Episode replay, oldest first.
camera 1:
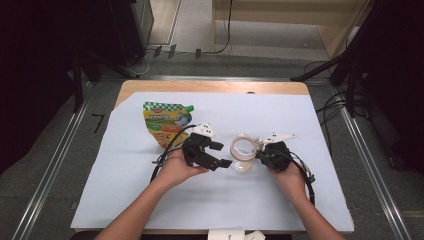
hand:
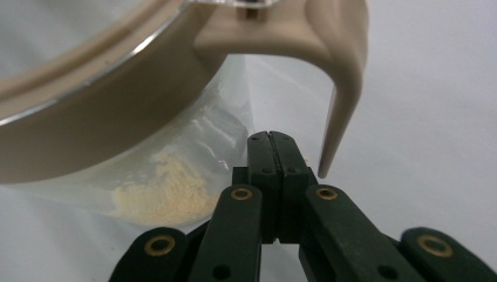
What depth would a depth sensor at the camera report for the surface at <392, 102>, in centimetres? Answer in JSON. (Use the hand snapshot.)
{"answer_cm": 13.0}

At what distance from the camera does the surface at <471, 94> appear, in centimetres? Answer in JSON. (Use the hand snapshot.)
{"answer_cm": 12.8}

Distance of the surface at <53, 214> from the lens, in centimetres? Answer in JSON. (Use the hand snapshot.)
{"answer_cm": 12.1}

